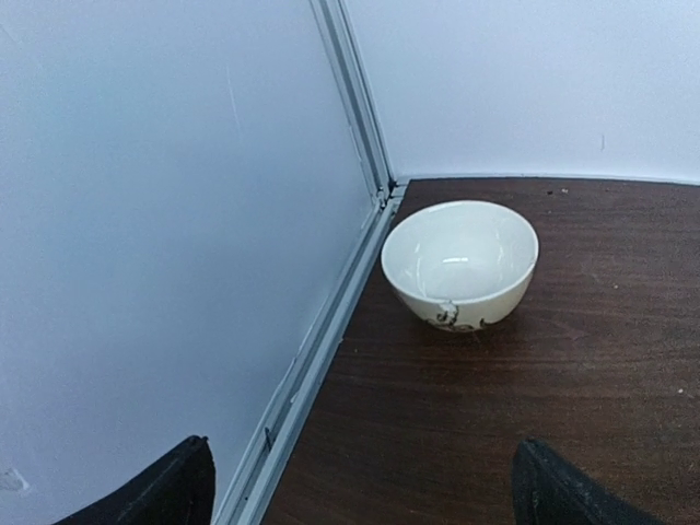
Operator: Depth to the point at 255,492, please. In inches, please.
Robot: About 8.9 in from the camera.
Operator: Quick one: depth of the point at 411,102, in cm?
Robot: Somewhere near 44.3 cm.
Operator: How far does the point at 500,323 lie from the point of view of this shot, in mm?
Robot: Looks like 280 mm.
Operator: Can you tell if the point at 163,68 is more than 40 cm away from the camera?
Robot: No
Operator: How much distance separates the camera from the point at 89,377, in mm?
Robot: 166 mm from the camera.
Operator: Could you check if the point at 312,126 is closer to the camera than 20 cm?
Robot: No
